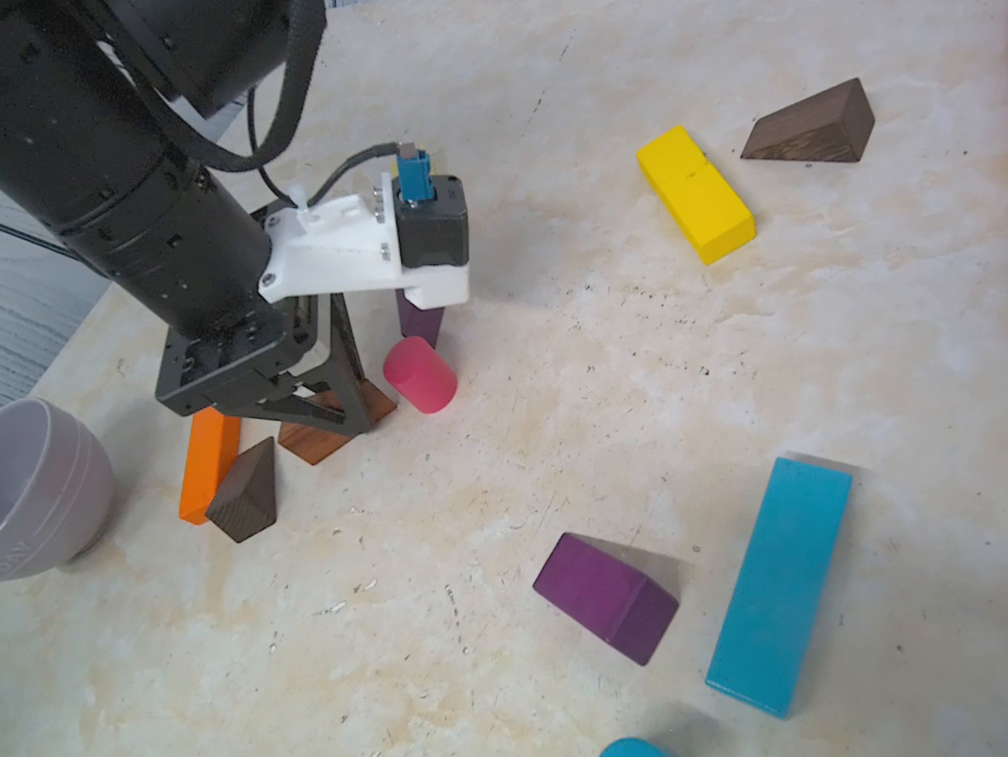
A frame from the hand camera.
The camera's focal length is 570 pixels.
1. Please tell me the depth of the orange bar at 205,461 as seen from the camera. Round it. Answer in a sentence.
The orange bar at 205,461 sits 37 cm from the camera.
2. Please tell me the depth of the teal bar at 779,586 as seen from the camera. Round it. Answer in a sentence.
The teal bar at 779,586 sits 22 cm from the camera.
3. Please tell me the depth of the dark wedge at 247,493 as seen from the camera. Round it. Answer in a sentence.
The dark wedge at 247,493 sits 33 cm from the camera.
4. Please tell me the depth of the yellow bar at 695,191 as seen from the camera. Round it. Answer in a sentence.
The yellow bar at 695,191 sits 31 cm from the camera.
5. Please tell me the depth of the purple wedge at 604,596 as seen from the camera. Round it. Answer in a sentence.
The purple wedge at 604,596 sits 23 cm from the camera.
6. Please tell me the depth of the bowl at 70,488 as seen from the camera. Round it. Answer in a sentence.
The bowl at 70,488 sits 35 cm from the camera.
